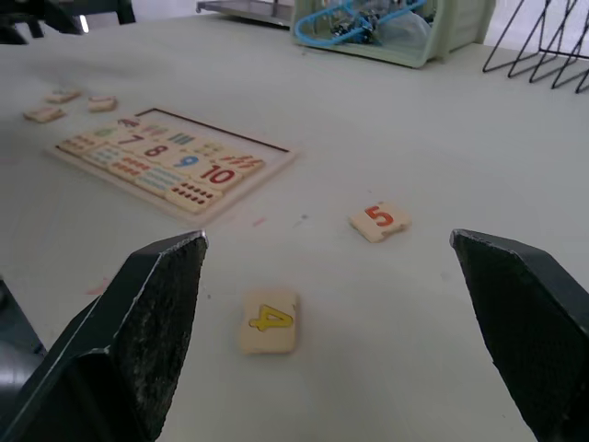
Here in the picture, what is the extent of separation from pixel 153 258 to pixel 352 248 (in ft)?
0.546

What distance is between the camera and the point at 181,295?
3.29 inches

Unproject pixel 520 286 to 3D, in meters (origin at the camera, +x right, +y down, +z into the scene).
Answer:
(0.046, 0.013, 0.073)

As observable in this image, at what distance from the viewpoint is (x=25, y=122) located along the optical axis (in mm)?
378

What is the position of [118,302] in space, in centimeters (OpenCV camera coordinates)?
(-3.1, 1.4, 6.2)

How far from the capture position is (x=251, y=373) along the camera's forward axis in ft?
0.530

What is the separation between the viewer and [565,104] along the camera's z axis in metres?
0.415

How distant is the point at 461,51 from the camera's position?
59.6 centimetres

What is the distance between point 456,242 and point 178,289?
0.235ft

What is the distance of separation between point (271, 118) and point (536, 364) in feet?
1.138

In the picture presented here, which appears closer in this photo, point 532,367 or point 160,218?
point 532,367

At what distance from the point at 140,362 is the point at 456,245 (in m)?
0.080

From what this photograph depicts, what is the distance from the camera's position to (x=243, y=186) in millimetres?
278

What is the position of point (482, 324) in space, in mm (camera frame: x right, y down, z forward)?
(46, 25, 87)

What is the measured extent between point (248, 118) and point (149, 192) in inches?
5.96

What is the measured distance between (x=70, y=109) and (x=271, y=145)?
0.252 m

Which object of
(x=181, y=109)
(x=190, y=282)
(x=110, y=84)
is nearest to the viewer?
(x=190, y=282)

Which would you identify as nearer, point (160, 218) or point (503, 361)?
point (503, 361)

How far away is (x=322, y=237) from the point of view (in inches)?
9.22

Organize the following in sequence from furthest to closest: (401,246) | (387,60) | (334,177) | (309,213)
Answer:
1. (387,60)
2. (334,177)
3. (309,213)
4. (401,246)

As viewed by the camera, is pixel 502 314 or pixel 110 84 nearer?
pixel 502 314

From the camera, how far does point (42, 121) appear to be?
0.377 m

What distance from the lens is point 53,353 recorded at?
56 mm
